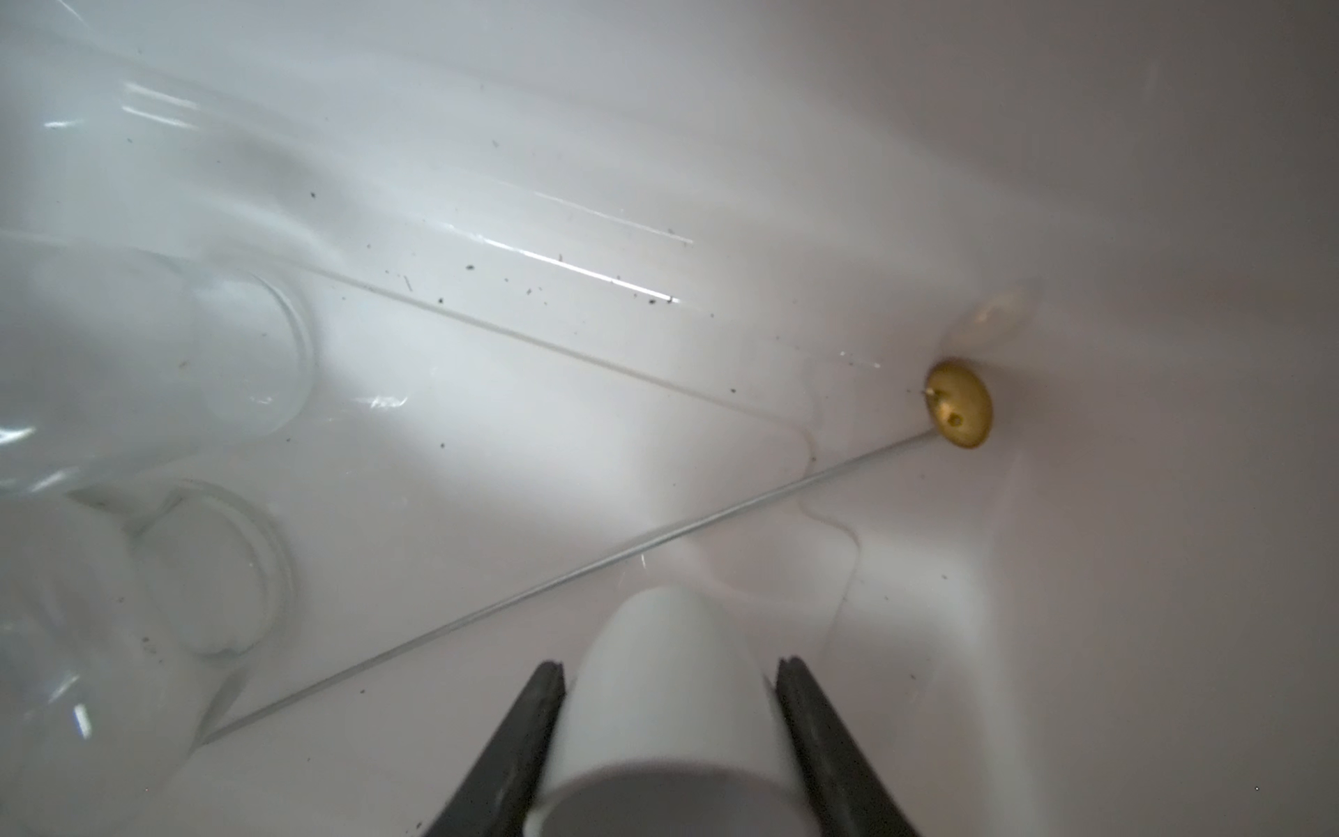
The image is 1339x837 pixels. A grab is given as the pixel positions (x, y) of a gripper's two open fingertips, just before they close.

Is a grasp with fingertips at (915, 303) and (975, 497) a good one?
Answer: Yes

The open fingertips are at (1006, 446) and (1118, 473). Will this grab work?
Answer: No

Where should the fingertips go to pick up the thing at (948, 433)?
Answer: [[882, 405], [1018, 400]]

